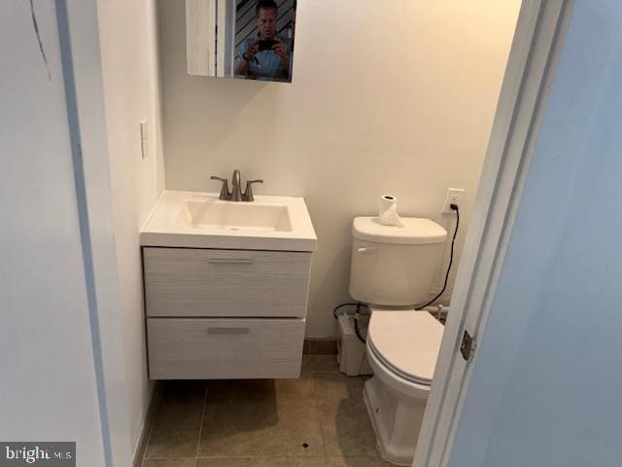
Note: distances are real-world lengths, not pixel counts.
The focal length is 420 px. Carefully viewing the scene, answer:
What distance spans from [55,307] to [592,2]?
73 centimetres

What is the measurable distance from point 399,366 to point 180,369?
31.8 inches

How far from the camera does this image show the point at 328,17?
5.41 ft

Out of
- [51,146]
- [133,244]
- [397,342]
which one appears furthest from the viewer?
[397,342]

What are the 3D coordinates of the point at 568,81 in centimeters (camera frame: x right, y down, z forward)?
(33, -19, 54)

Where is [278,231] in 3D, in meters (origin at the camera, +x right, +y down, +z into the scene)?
(-0.13, -0.01, 1.67)

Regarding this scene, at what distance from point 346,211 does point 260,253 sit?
2.06 feet

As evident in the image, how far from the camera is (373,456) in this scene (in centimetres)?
162

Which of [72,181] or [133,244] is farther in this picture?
[133,244]

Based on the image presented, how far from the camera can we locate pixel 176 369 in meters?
1.56

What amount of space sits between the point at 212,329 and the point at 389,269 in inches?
30.6

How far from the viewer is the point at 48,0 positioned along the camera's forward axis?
1.37ft

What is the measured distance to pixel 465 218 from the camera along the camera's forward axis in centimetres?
204

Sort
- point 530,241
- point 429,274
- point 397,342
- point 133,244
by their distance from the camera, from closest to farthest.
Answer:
1. point 530,241
2. point 133,244
3. point 397,342
4. point 429,274

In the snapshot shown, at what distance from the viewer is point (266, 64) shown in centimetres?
156

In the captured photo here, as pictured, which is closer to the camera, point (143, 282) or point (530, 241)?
point (530, 241)

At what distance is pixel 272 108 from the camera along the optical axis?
1.74 m

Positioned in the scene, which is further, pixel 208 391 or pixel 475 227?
pixel 208 391

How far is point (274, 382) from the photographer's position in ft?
6.37

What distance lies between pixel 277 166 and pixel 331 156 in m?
0.24

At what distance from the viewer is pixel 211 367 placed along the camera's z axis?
1.58 meters

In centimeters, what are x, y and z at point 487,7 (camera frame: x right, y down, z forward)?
(72, -92, 170)

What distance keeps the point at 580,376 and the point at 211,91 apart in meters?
1.54
